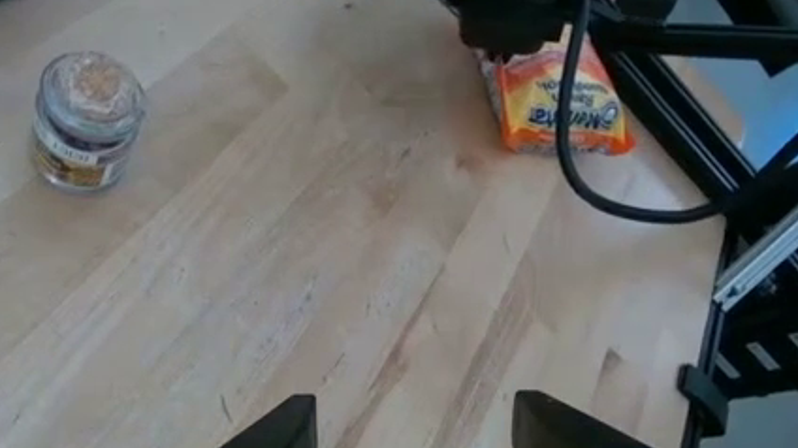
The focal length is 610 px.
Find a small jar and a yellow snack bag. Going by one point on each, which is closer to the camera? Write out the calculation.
Small jar: pixel (93, 95), depth ≈ 23.4 cm
Yellow snack bag: pixel (524, 80), depth ≈ 43.3 cm
Comparison: 23.4 < 43.3
Closer to the camera: small jar
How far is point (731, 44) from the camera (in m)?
0.486
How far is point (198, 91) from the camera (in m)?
0.327
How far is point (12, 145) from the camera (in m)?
0.268
